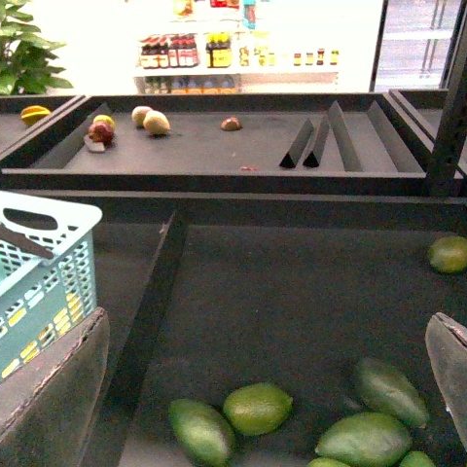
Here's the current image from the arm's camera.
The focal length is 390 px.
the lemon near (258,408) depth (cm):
46
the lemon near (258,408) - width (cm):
7
